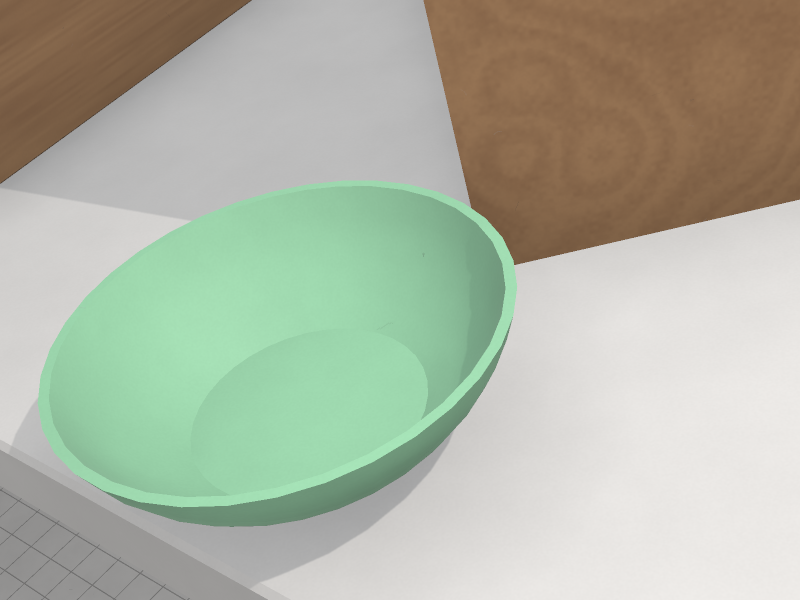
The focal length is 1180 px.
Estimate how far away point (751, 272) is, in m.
0.34
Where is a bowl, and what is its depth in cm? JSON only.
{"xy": [281, 353], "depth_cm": 35.3}
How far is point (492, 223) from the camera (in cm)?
35.7
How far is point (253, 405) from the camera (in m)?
0.34
